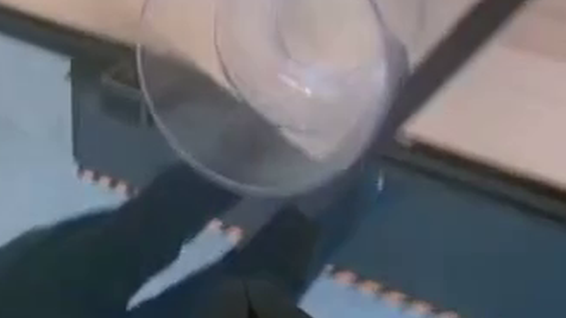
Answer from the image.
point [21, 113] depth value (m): 1.59
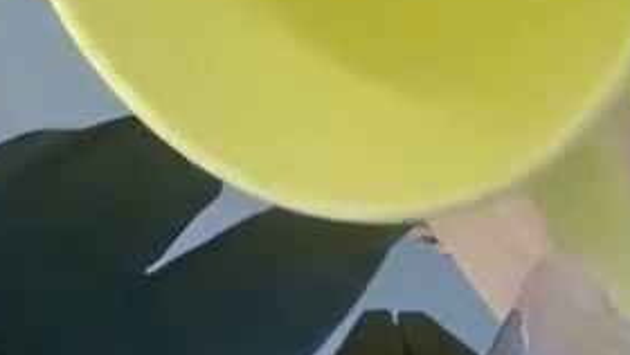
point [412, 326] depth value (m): 0.10
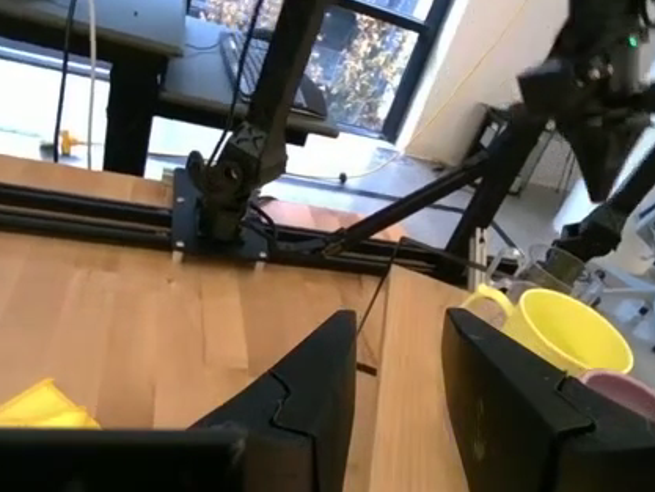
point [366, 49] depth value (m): 3.38
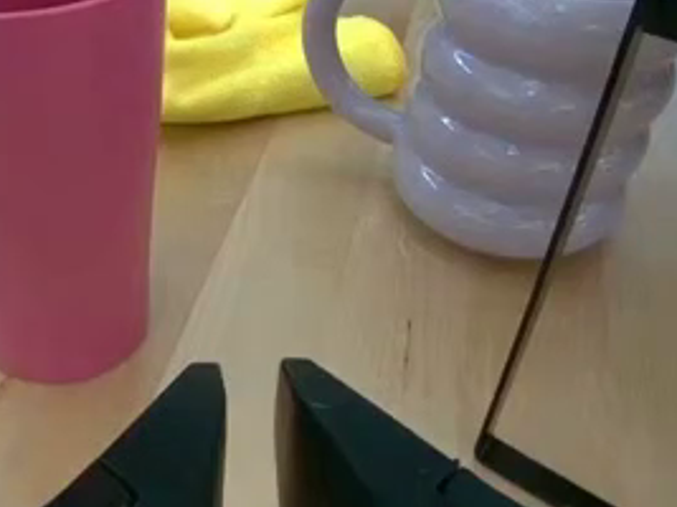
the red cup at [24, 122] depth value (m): 0.19
